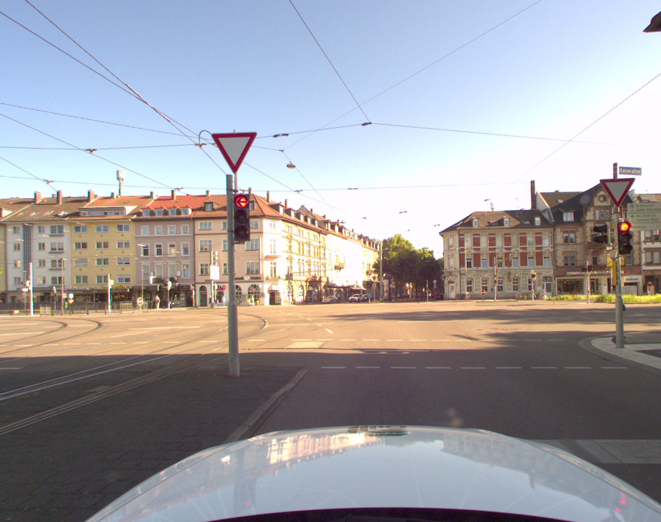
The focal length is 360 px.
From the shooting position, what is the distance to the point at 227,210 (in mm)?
6682

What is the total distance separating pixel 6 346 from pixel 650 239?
232ft

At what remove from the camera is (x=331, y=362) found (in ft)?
24.4

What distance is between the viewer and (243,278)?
60055 millimetres

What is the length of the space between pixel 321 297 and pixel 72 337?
60.9 meters

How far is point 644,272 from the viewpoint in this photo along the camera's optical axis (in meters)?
51.3

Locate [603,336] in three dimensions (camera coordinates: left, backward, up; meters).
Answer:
(-8.27, -9.79, -2.24)

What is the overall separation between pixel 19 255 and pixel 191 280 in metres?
28.7

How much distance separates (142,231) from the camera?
63.5 m

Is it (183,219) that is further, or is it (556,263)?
(183,219)

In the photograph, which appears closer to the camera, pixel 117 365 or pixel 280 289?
pixel 117 365

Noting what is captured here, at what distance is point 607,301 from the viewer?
27053 mm

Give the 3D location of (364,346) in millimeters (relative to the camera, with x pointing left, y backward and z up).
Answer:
(-945, -9265, -2237)

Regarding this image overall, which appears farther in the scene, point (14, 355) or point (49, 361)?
point (14, 355)

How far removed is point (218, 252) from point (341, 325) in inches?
1950

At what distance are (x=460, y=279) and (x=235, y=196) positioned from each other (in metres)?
53.9

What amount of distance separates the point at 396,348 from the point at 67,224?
234 ft

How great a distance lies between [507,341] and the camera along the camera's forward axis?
32.0ft

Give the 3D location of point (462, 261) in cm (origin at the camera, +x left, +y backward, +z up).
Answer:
(-2139, -5553, -15)

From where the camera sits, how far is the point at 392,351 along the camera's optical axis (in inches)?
335

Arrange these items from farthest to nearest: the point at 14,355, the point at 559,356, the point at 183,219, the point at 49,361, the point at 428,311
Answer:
the point at 183,219, the point at 428,311, the point at 14,355, the point at 49,361, the point at 559,356

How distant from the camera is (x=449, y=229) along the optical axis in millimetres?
57069

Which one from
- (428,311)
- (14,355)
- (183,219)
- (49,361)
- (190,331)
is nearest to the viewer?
(49,361)
